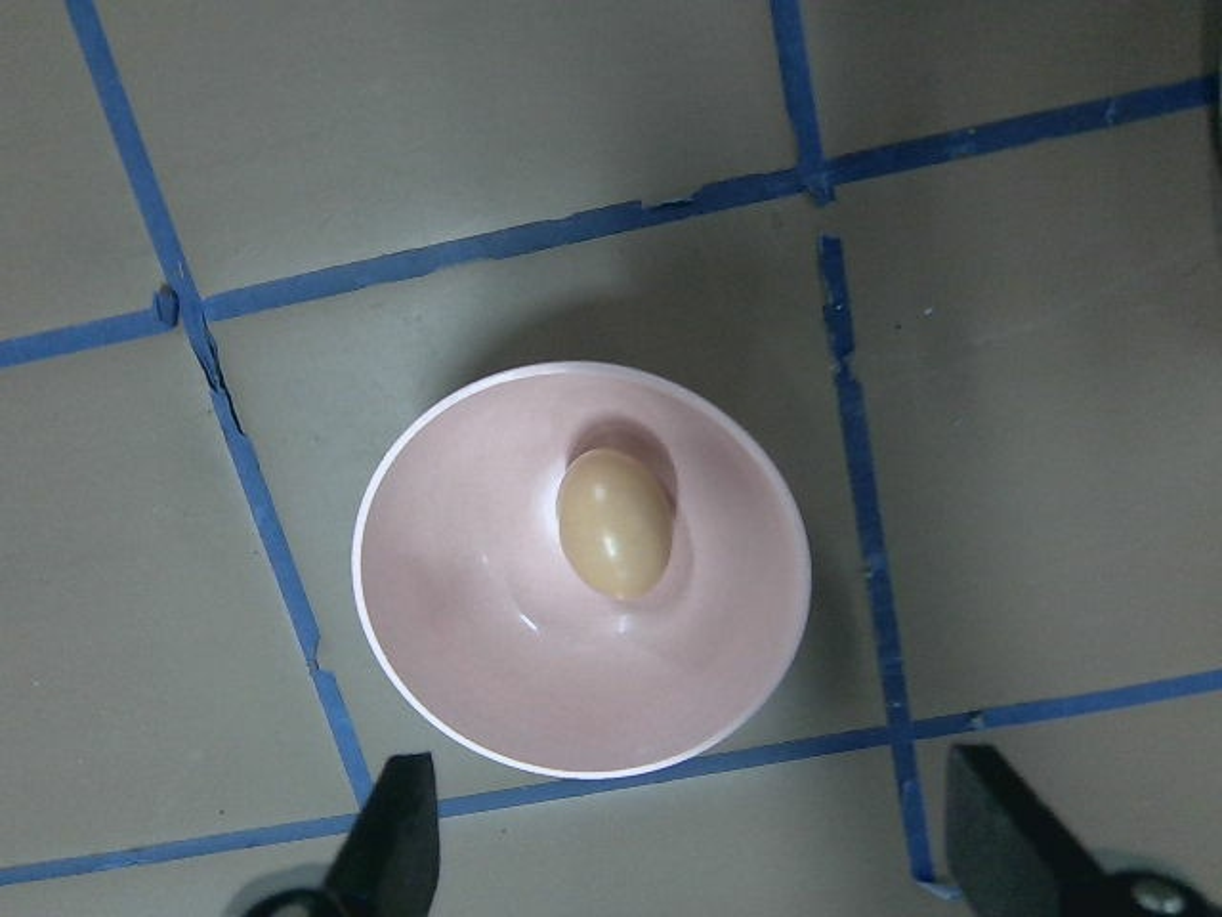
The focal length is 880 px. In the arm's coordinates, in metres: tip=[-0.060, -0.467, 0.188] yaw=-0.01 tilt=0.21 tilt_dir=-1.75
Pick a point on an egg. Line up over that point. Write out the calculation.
Egg: at (613, 507)
Where the gripper would land: (666, 465)
Error right in the picture ≈ -0.019 m
Error up in the picture ≈ -0.007 m
Picture right, in the arm's axes = (cos(yaw), sin(yaw)) = (cos(-0.01), sin(-0.01)) = (1.000, -0.010)
Picture up, in the arm's axes = (-sin(yaw), cos(yaw)) = (0.010, 1.000)
Move = error right × picture right + error up × picture up = -0.019 × (1.000, -0.010) + (-0.007) × (0.010, 1.000) = (-0.019, -0.007) m
New position = tip + move = (-0.060, -0.467) + (-0.019, -0.007) = (-0.079, -0.474) m
Distance to move = √((-0.019)² + (-0.007)²) = 0.02025 m
Lined up to begin with (within 0.02 m)? 0.02025 ≥ 0.02, so no
